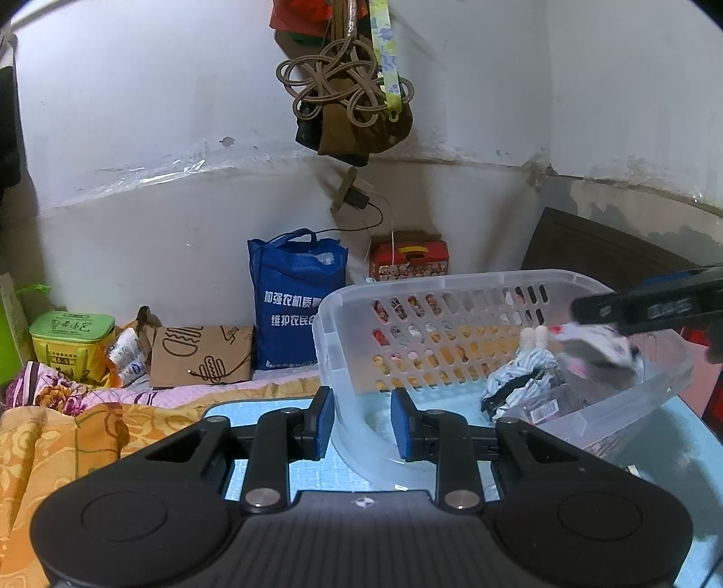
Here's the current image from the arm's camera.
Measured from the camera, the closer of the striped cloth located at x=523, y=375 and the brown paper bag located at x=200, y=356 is the striped cloth.
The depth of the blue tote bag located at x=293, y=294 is thirty-four inches.
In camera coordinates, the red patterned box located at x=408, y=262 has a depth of forty-two inches.
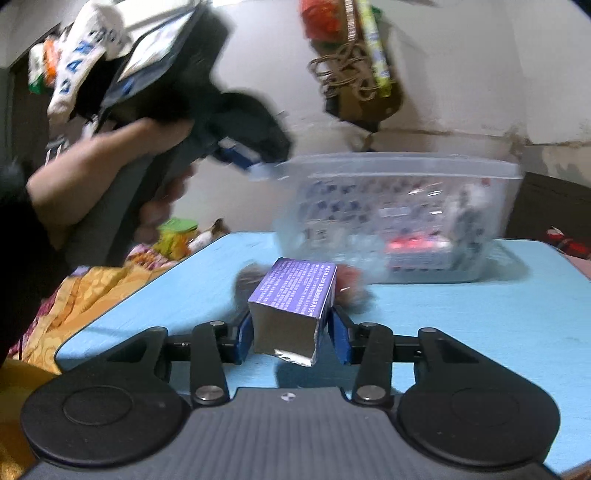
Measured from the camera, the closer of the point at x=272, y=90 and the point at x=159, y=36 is the point at x=159, y=36.
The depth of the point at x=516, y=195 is thirty-nine inches.
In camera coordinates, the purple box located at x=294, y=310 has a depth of five inches.
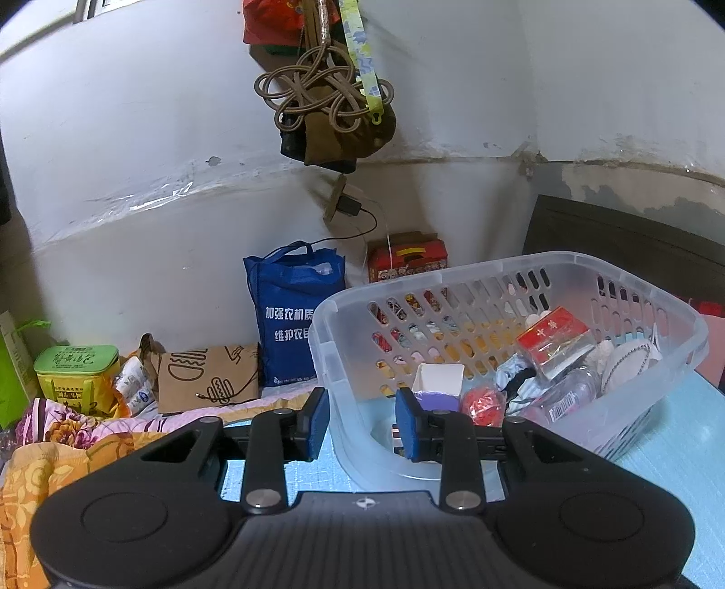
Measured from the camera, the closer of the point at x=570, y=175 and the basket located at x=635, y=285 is the basket located at x=635, y=285.
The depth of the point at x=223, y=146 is thirty inches.
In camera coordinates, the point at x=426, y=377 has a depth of ten inches.
